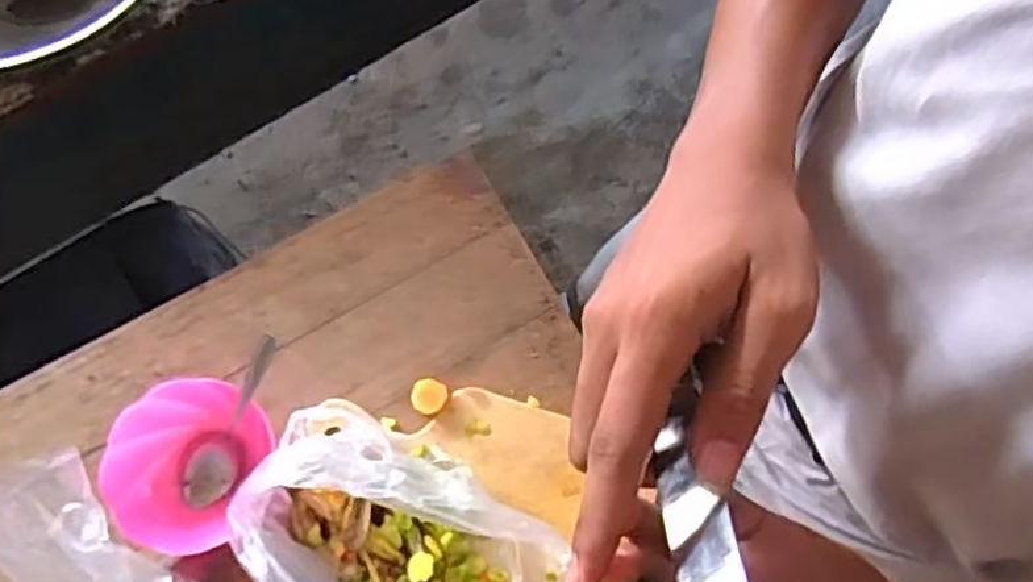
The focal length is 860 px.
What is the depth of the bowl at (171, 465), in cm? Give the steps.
Edge pixels: (186, 377), (186, 559)
Physical size ≈ 14.2 cm
Apparent size = 559 − 377 = 182 px
Distance = focal length × physical size / apparent size = 860 × 14.2 / 182 = 67.1 cm
